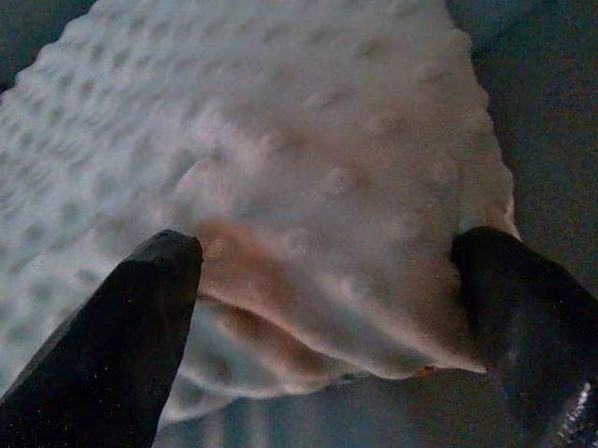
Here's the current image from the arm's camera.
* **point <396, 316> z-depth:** 8.5 centimeters
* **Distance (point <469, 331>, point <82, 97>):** 19.7 centimeters
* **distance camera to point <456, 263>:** 9.2 centimeters
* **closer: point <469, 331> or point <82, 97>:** Point <469, 331>
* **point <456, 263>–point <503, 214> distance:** 2.0 centimeters
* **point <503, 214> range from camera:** 9.8 centimeters
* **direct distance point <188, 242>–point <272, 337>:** 3.4 centimeters
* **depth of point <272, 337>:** 10.3 centimeters
